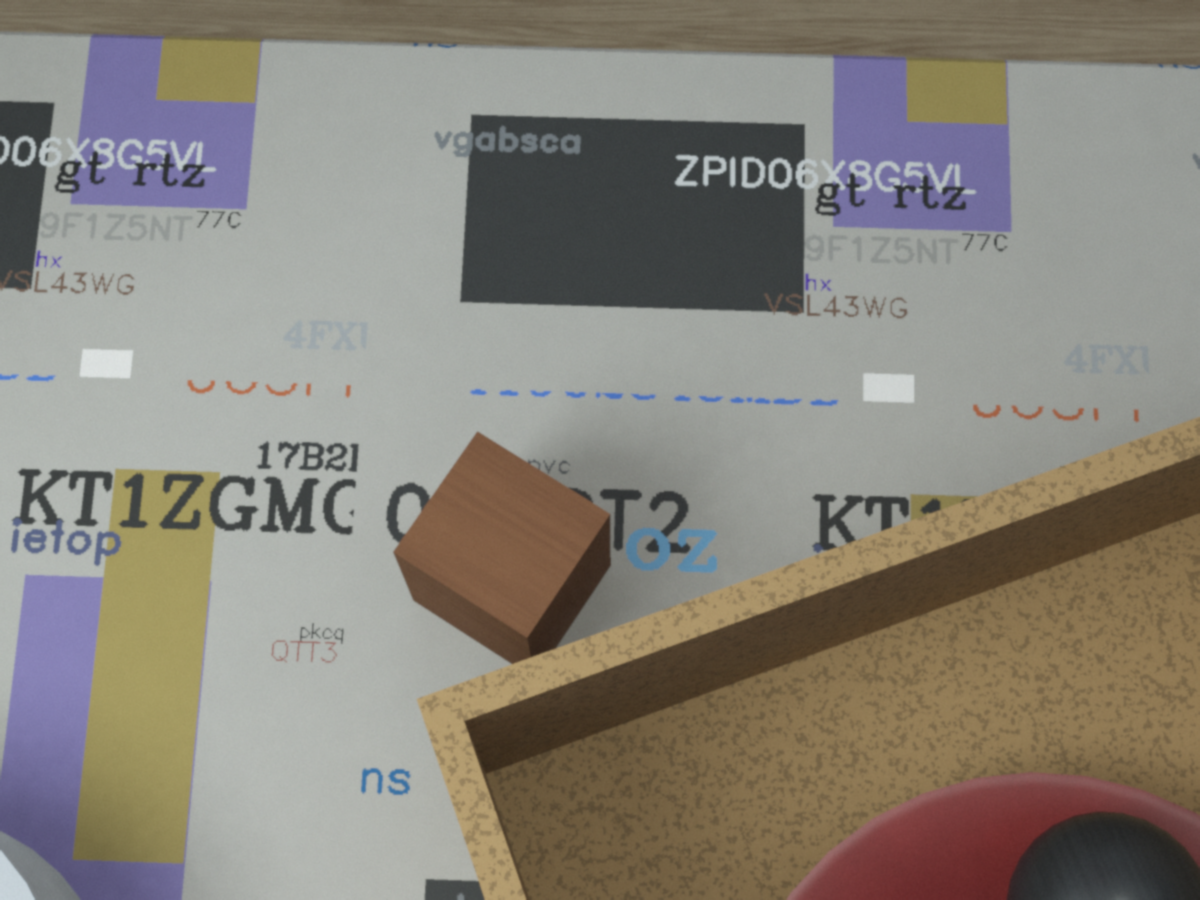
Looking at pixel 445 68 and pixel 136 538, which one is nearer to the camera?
pixel 136 538

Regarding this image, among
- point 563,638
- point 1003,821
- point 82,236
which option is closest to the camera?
point 1003,821

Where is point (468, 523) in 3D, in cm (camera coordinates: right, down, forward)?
(-2.9, 1.6, 44.9)

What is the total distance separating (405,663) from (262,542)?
4.6 centimetres

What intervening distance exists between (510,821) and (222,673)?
0.254ft

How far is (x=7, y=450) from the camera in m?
0.504

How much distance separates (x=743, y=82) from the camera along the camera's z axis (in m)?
0.532

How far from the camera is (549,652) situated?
0.412m

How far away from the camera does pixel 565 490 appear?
1.481 feet

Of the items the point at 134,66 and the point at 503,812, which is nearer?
the point at 503,812

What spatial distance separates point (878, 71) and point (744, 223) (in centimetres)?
5.5

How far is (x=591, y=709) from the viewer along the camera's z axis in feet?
1.468

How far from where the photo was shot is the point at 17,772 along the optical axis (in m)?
0.481

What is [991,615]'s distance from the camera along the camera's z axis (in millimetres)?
487

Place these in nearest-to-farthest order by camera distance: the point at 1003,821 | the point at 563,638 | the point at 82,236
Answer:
the point at 1003,821
the point at 563,638
the point at 82,236

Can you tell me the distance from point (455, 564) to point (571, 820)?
0.071m

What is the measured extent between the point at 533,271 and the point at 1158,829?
0.201 metres

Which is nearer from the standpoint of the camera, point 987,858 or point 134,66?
point 987,858

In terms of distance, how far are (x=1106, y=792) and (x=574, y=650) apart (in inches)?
5.13

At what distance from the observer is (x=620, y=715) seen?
468 millimetres

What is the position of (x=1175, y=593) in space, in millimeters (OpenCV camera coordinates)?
(136, 34, 488)

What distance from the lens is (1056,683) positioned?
482 mm

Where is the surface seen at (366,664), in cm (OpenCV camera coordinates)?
(-5.5, 5.1, 48.8)
